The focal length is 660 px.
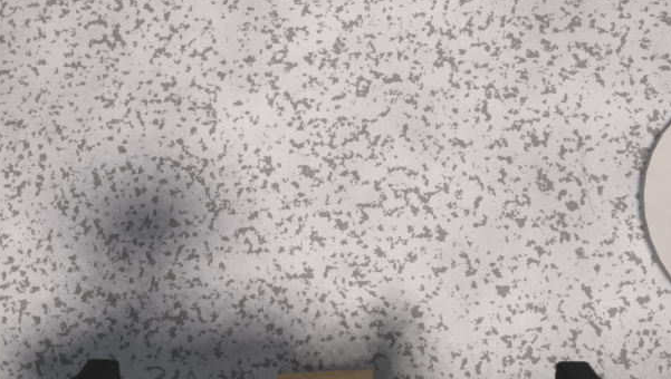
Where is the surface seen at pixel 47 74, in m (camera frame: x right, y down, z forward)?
(-0.118, -0.047, 0.266)

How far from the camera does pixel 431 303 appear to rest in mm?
242

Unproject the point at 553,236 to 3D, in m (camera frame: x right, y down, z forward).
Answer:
(0.079, 0.017, 0.244)

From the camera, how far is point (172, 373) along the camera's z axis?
0.24 m

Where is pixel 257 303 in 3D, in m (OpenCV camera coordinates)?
(-0.029, 0.042, 0.245)

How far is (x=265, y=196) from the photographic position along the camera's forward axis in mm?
252

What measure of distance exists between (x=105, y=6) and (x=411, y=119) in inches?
5.30

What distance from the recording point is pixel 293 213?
0.821 feet

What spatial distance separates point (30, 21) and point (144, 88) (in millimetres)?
59

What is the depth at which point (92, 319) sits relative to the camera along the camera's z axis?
0.809ft

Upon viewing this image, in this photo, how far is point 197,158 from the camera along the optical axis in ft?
0.84

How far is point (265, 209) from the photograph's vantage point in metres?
0.25

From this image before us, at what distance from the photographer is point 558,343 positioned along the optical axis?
0.777 ft

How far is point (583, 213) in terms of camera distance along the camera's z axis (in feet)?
0.80
